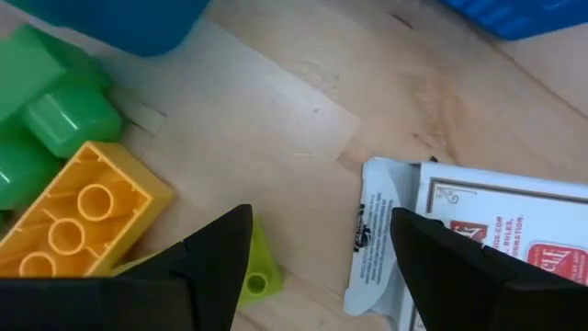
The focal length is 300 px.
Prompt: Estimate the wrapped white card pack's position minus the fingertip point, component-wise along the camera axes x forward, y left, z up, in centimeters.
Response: (-0.3, -6.7, 0.3)

